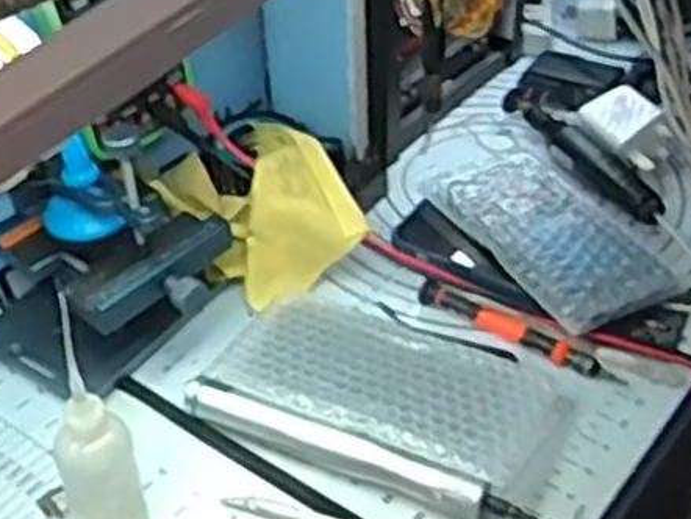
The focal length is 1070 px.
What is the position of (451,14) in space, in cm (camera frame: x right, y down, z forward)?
(6.3, -14.8, 65.5)

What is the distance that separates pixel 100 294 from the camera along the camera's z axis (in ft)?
1.90

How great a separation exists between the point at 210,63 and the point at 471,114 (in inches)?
8.05

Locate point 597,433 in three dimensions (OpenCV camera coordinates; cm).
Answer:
(13.4, 9.3, 58.4)

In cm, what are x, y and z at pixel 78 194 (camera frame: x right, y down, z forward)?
(-15.0, -3.7, 59.7)

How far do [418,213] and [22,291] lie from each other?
0.26 m

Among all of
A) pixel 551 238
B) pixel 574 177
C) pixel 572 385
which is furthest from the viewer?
pixel 574 177

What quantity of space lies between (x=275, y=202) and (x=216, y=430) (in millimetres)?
148

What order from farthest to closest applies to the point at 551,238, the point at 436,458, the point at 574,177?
the point at 574,177
the point at 551,238
the point at 436,458

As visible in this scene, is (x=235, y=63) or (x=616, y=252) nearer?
(x=616, y=252)

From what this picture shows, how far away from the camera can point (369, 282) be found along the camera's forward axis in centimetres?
68.2

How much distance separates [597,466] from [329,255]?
20.2 cm

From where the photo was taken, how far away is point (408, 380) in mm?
579

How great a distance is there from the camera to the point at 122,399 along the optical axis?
1.991ft

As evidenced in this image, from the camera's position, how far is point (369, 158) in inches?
28.83

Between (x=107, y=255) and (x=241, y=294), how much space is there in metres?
0.09

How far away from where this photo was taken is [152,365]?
63.1 cm

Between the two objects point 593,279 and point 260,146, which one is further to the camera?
point 260,146

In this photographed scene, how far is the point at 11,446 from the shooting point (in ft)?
1.91

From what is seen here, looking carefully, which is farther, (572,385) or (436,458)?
(572,385)

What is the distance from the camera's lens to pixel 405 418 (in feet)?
1.82

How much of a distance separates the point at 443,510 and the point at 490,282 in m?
0.17

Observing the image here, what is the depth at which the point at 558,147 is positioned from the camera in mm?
764
